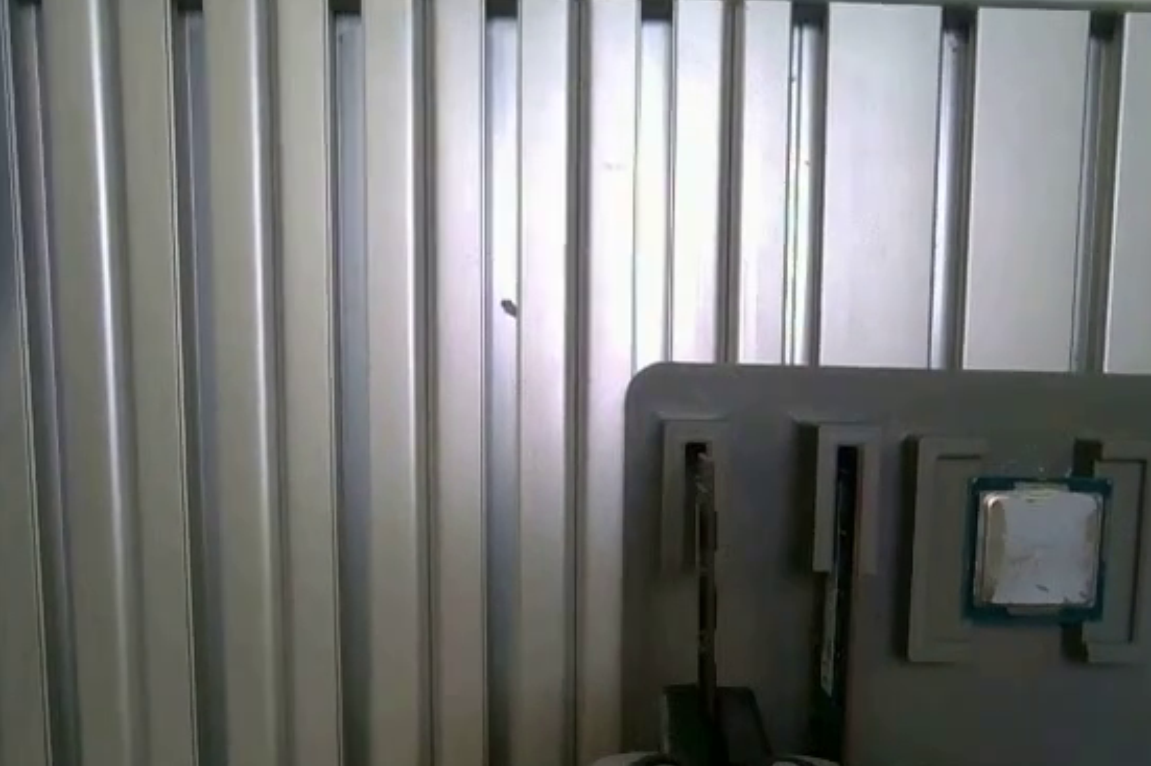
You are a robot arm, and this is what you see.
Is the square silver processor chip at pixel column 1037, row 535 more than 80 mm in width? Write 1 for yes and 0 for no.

0

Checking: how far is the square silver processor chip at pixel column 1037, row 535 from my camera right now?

205 mm

